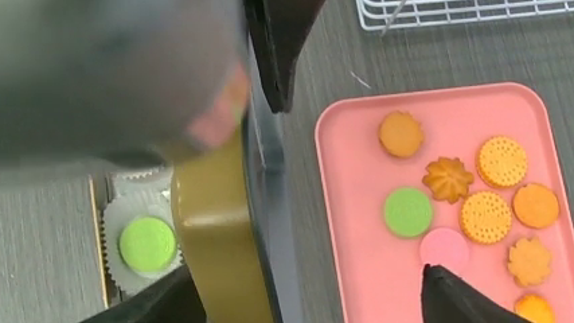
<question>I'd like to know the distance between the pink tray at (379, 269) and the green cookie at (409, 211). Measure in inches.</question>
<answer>2.2 in.</answer>
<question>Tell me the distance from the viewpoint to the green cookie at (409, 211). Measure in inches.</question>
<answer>18.2 in.</answer>
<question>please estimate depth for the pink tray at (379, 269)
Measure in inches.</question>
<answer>18.0 in.</answer>
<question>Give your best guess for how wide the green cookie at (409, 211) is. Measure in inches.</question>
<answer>1.7 in.</answer>
